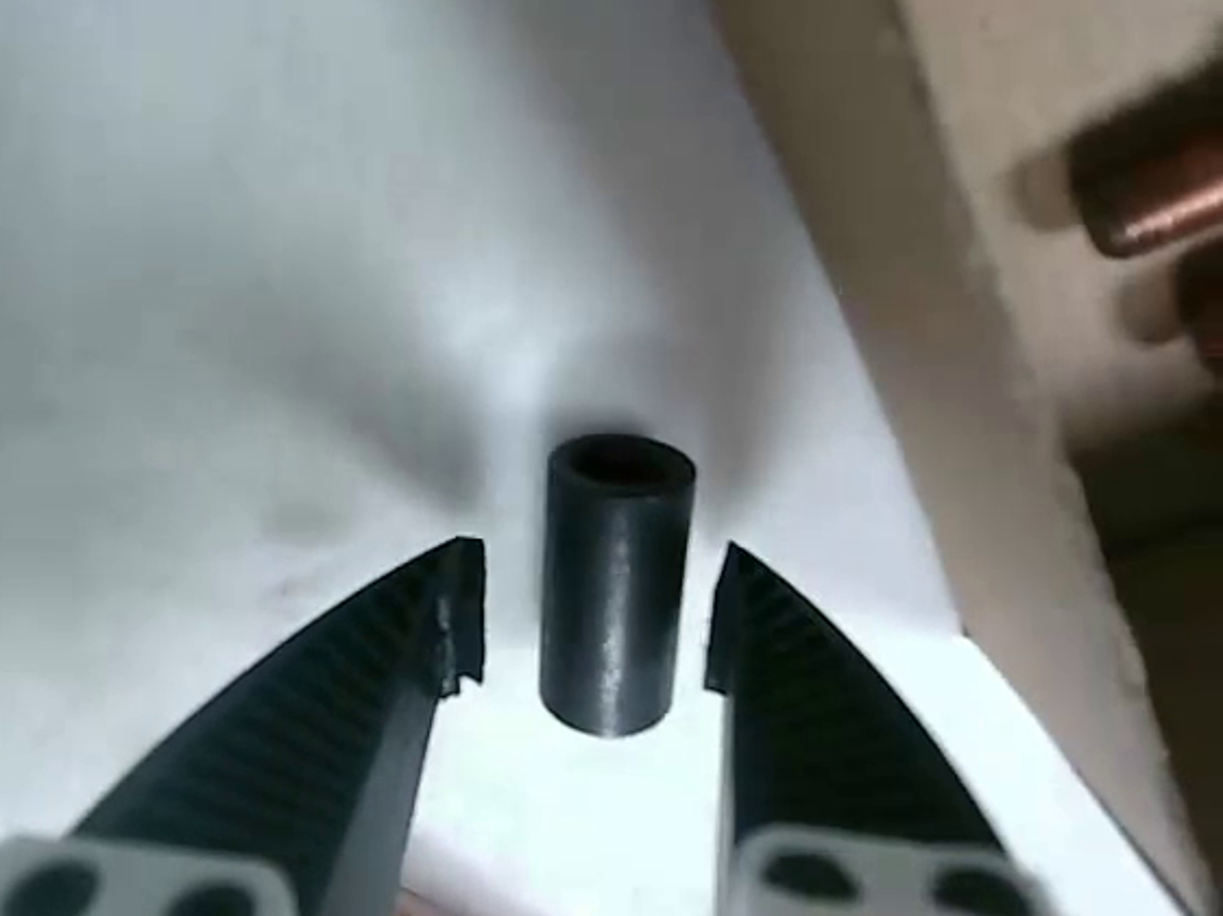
> how big is the black sleeve lengthwise
Use centimetres.
3.6
> How wide is the black sleeve, for grasping purposes (centimetres)?
1.6
> What distance is the cardboard box from the camera at (centimetres)?
9.4
> What's the camera's distance to the black sleeve (centimetres)?
10.9
